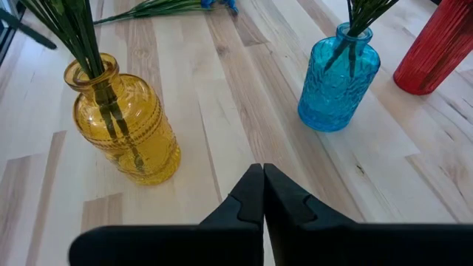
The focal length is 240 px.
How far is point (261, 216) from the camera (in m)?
0.063
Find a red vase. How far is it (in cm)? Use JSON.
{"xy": [437, 45], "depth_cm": 25.6}
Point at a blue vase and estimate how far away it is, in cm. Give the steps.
Position in the image: (339, 74)
Edge pixels: (307, 69), (368, 86)
Span in the image = √((368 - 307)² + (86 - 69)²) = 63 px
Real span ≈ 5.9 cm
Depth = focal length × real span / span in the image = 240 × 5.9 / 63 = 22.5 cm
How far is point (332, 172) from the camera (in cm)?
24.6
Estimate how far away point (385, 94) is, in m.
0.304
